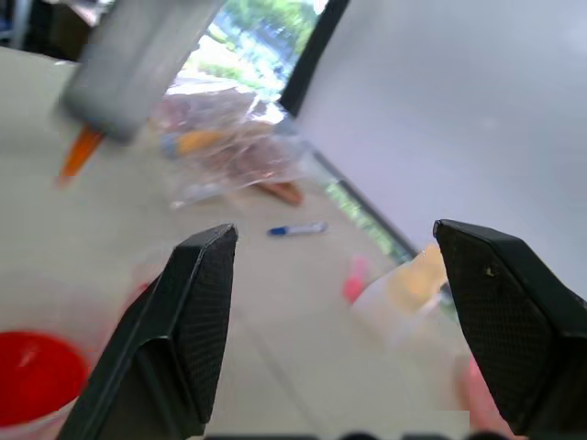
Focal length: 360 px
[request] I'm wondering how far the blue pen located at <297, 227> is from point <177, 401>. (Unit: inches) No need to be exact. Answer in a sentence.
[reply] The actual distance between point <177, 401> and the blue pen located at <297, 227> is close to 21 inches.
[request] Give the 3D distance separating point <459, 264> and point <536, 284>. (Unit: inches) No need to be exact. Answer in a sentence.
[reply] Taking depth into account, point <459, 264> and point <536, 284> are 1 inch apart.
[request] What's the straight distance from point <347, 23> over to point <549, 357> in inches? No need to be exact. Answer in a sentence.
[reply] A string stretched from point <347, 23> to point <549, 357> would measure 35 inches.
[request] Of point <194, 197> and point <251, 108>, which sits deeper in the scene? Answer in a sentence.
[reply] Between point <251, 108> and point <194, 197>, the one that lies farther from the camera is point <251, 108>.
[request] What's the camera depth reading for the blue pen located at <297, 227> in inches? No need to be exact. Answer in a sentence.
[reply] Measured from the camera, the blue pen located at <297, 227> is 24 inches away.
